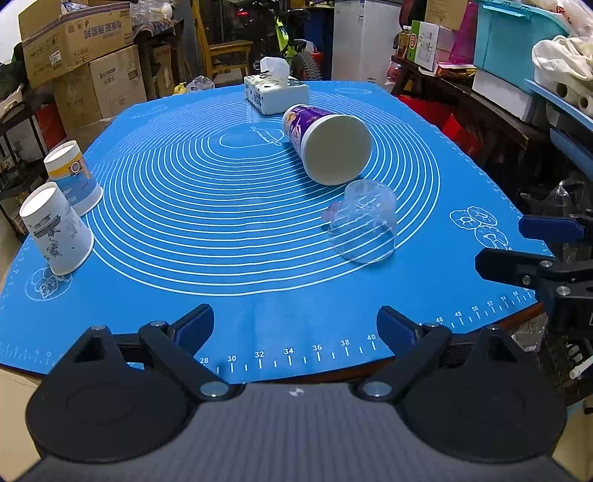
At which pixel can you see the tissue box, and how far away, in inches? Write "skip" for anything that's not in the picture.
Answer:
(276, 91), 16 in
Point to a blue mat, then give the depth in inches. Write "skip" for anything that's not in the picture.
Answer:
(222, 223), 10 in
At which pixel can you see the purple paper cup, and how far away, in inches? Write "skip" for anything that's not in the picture.
Answer:
(326, 143), 10 in
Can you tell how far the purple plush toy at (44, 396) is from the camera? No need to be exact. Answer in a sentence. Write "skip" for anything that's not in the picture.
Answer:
skip
